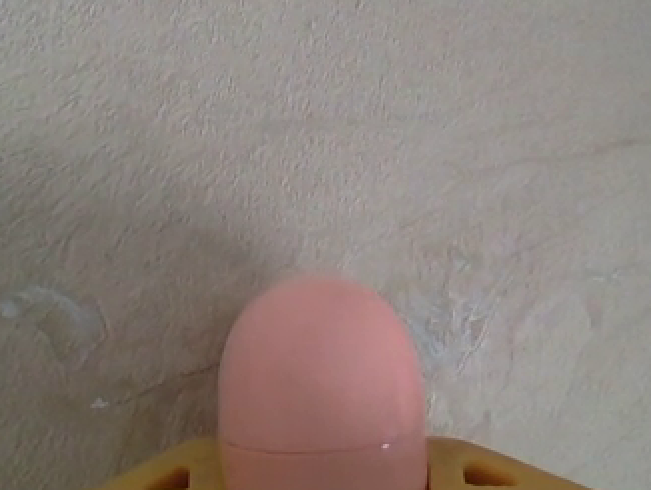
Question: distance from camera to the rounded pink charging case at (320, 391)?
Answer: 0.072 m

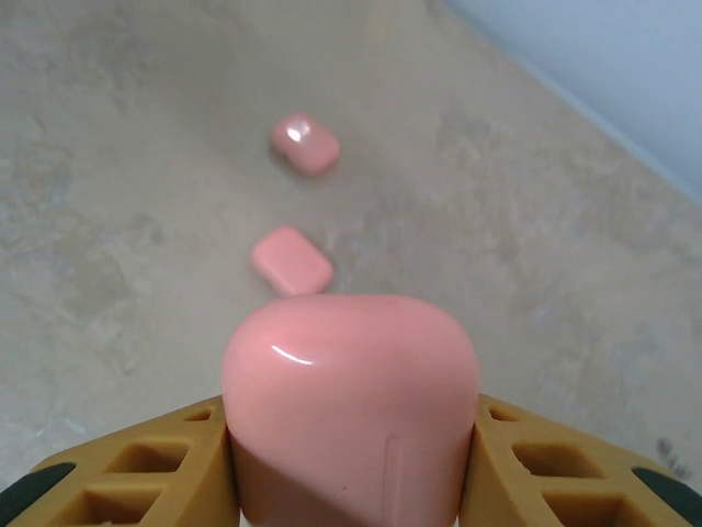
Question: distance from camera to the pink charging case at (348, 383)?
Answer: 0.066 m

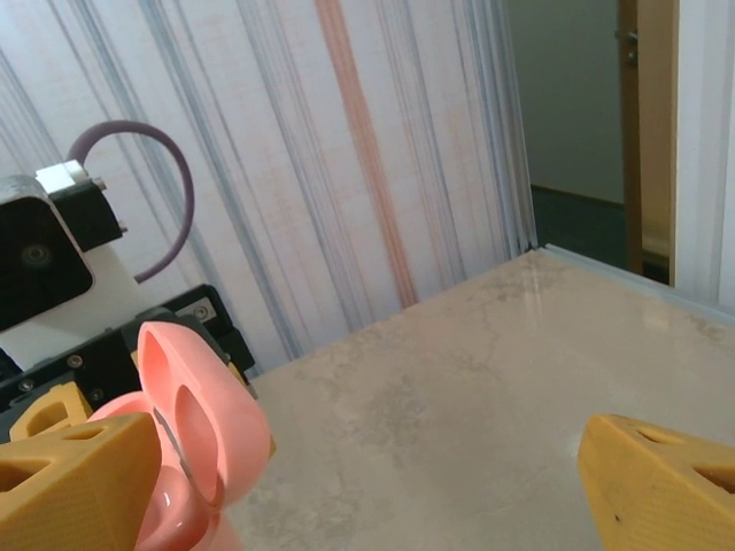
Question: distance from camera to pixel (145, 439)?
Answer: 0.091 m

